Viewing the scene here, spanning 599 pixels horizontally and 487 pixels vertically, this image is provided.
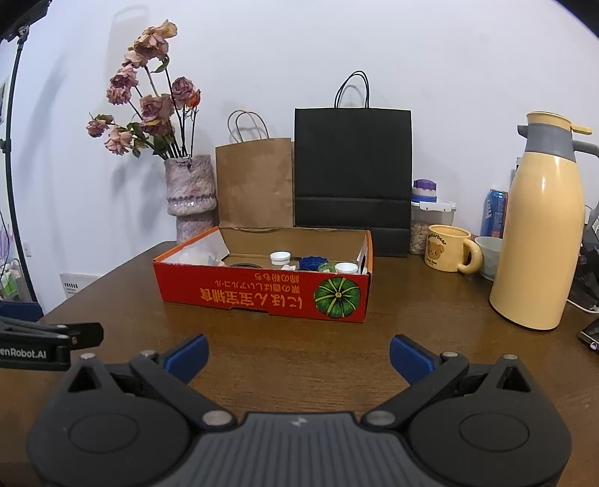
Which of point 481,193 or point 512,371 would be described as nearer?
point 512,371

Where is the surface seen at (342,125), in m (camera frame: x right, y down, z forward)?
(0.087, -0.303, 0.522)

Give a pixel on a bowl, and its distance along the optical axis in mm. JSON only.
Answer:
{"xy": [489, 257], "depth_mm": 438}

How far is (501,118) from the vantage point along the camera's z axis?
518 millimetres

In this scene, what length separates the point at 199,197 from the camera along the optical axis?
63.2cm

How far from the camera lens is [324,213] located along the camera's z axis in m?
0.592

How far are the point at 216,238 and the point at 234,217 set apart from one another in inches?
4.84

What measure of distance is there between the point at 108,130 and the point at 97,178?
7.11 inches

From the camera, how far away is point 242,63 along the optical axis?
57.9 cm

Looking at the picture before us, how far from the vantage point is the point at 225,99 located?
62.5 centimetres

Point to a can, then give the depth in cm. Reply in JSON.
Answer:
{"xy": [495, 214], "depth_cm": 57.5}

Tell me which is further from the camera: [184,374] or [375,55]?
[375,55]

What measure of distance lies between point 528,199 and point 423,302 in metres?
0.226

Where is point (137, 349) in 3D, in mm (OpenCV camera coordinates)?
(-208, 101, 299)

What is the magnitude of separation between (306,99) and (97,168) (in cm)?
76.3

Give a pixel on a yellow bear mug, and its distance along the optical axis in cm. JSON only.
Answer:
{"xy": [451, 253], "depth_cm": 49.0}

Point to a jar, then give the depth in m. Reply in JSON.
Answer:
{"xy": [427, 221], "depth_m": 0.567}

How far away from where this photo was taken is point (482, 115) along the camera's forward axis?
20.89 inches

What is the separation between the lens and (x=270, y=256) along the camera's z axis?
59.3cm

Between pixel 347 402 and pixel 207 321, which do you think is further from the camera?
pixel 207 321

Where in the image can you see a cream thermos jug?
[539, 232]

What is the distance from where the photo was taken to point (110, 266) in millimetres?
895
